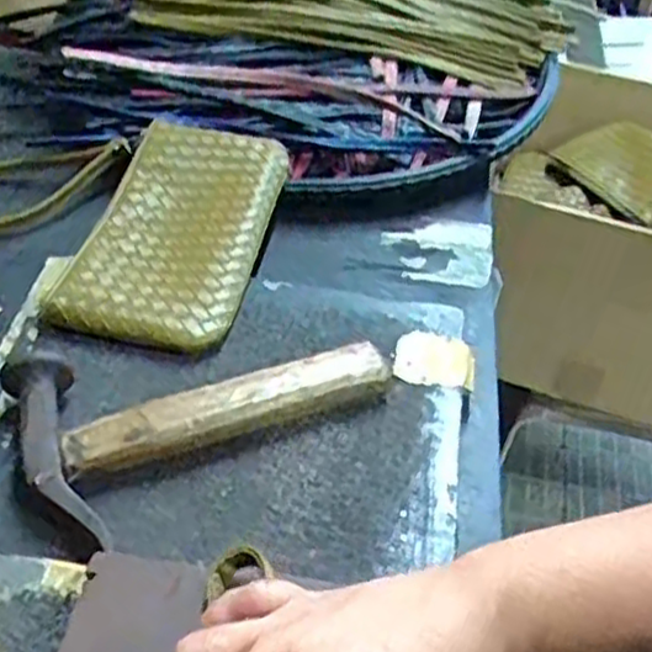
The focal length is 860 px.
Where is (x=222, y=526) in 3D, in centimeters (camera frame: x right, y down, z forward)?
(-5.2, 10.1, 43.2)

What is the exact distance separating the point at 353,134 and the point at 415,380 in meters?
0.255

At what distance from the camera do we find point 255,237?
0.567 m

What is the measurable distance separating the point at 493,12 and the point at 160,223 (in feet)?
1.271

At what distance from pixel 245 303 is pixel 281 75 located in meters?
0.249

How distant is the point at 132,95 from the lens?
2.247 feet

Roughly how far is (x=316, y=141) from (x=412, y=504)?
33.1 centimetres

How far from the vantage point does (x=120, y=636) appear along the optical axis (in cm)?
33.6

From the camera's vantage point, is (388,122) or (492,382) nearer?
(492,382)

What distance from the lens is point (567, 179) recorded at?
1.033 m

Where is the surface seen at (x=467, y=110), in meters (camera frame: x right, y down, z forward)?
(0.117, -0.179, 0.715)

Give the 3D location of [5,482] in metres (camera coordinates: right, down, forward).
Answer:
(-0.164, 0.080, 0.440)

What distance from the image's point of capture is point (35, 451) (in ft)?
1.391

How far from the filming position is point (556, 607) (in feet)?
0.934

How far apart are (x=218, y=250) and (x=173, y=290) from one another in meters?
0.044

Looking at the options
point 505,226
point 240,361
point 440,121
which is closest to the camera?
point 240,361

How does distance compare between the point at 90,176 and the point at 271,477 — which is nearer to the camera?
the point at 271,477

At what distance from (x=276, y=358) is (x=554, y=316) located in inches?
18.67

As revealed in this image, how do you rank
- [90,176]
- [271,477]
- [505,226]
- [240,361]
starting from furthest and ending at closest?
[505,226], [90,176], [240,361], [271,477]

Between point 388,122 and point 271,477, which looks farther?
point 388,122

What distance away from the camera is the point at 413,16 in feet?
2.457

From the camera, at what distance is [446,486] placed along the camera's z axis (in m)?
0.453

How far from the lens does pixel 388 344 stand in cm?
52.8
